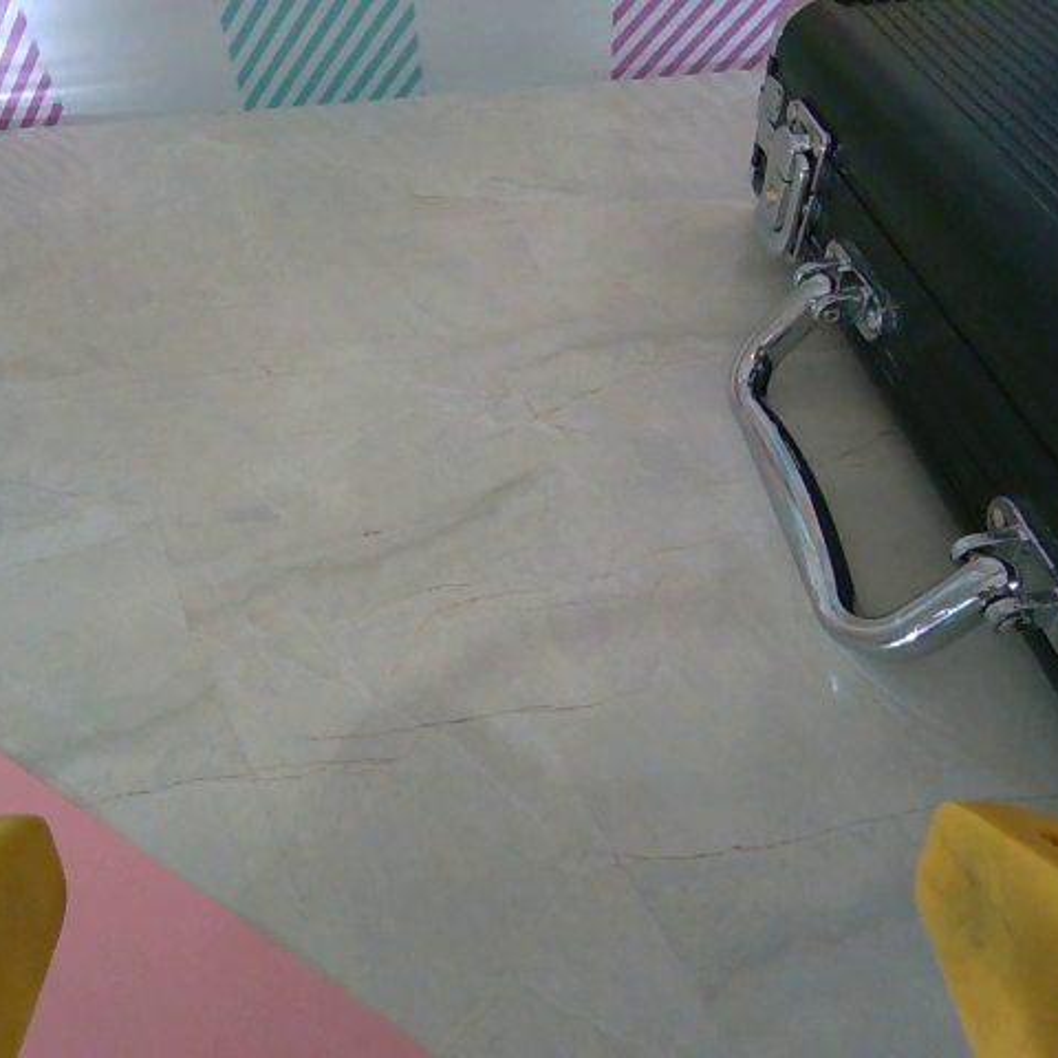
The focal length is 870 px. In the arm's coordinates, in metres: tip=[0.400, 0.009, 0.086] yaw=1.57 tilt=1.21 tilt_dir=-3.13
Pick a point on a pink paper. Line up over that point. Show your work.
Pink paper: at (159, 970)
Where the gripper would land: (506, 1032)
Error right in the image ≈ -0.063 m
Error up in the image ≈ 0.011 m
Image right, in the arm's axes = (cos(yaw), sin(yaw)) = (cos(1.57), sin(1.57)) = (0.001, 1.000)
Image up, in the arm's axes = (-sin(yaw), cos(yaw)) = (-1.000, 0.001)
Move = error right × image right + error up × image up = -0.063 × (0.001, 1.000) + 0.011 × (-1.000, 0.001) = (-0.011, -0.063) m
New position = tip + move = (0.400, 0.009) + (-0.011, -0.063) = (0.389, -0.054) m
Length of the move = √((-0.011)² + (-0.063)²) = 0.064 m
Lined up before moving (within 0.02 m)? 0.064 ≥ 0.02, so no
